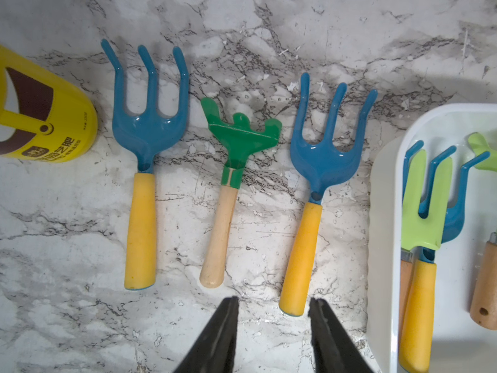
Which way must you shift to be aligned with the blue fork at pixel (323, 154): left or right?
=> right
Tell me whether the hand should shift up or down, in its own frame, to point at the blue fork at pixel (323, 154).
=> up
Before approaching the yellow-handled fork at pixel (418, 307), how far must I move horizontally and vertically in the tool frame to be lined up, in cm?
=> right: 13.7cm; down: 9.3cm
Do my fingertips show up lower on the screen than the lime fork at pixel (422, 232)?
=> yes
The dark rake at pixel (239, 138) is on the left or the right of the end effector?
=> left
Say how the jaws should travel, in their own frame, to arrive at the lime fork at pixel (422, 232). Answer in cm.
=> right: 14.5cm; down: 3.7cm; forward: 10.0cm
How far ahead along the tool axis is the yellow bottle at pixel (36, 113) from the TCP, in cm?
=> ~9.4cm
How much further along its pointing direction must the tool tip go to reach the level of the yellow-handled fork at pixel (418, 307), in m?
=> ~0.066m
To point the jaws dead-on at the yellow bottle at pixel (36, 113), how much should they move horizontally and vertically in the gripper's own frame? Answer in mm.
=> left: 169mm; up: 66mm
